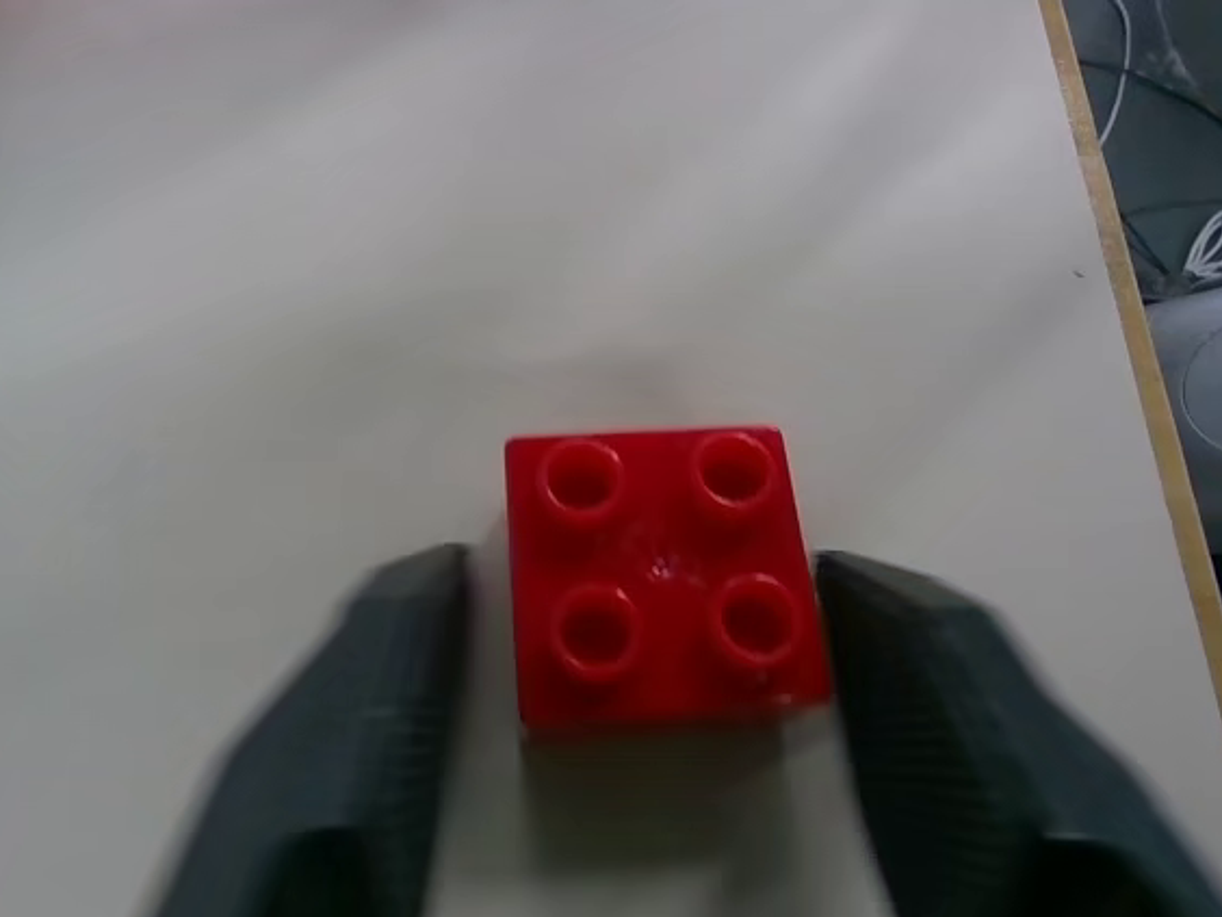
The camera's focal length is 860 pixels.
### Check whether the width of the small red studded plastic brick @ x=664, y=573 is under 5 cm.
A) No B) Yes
B

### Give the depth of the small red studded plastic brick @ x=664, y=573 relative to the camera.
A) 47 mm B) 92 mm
B

